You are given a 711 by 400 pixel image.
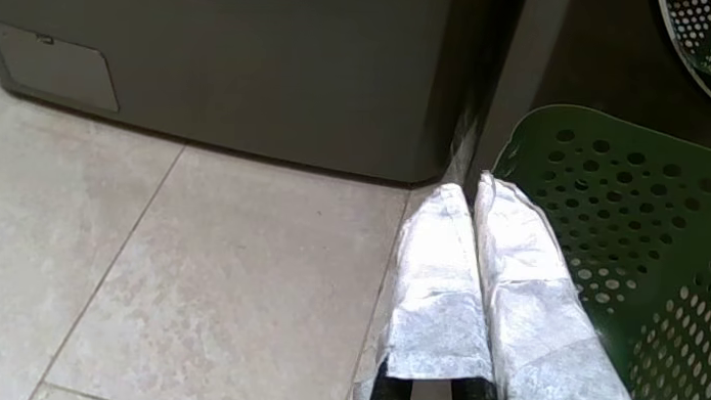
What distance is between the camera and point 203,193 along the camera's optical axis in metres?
0.952

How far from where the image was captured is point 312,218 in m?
0.937

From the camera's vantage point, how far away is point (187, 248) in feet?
2.940

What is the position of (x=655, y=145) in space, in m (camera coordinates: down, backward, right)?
(-0.056, -0.649, 0.305)

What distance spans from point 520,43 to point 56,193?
25.47 inches

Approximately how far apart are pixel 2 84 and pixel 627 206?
0.887 m

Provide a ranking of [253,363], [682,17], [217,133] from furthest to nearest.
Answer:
[217,133]
[253,363]
[682,17]

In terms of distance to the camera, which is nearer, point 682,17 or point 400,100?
point 682,17

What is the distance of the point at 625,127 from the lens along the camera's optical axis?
64.5 centimetres

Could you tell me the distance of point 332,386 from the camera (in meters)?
0.790

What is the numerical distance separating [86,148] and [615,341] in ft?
2.591

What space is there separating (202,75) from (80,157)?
0.241 m

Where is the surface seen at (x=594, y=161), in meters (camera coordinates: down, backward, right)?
(-0.042, -0.686, 0.255)

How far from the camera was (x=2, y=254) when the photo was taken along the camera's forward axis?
874mm

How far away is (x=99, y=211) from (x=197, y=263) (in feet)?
0.523

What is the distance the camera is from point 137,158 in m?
0.984

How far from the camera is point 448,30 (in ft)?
2.440

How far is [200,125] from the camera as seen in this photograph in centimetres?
95.1

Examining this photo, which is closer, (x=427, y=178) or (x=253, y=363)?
(x=253, y=363)

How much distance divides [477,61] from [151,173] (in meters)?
0.483

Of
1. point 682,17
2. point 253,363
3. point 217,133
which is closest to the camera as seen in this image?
point 682,17

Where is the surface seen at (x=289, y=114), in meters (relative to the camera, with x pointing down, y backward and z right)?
(-0.114, -0.895, -0.087)

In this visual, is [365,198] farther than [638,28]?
Yes
